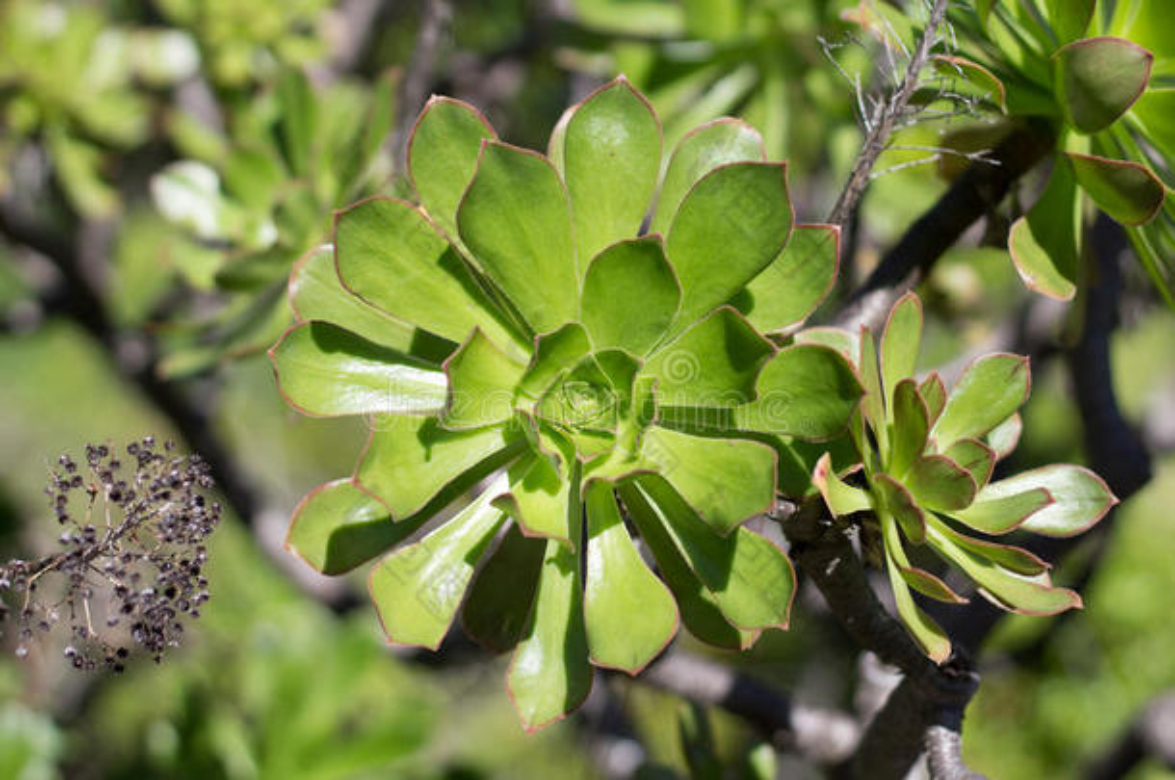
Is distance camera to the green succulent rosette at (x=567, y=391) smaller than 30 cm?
Nope.
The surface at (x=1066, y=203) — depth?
44.6 cm.
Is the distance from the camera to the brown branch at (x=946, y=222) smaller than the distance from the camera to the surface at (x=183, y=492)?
Nope.
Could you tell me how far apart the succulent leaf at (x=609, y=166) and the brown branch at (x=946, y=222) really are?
11.4 cm.
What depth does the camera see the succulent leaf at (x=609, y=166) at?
42.4 cm.
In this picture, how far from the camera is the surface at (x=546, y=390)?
43.8 cm.
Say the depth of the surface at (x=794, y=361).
39.6 cm.
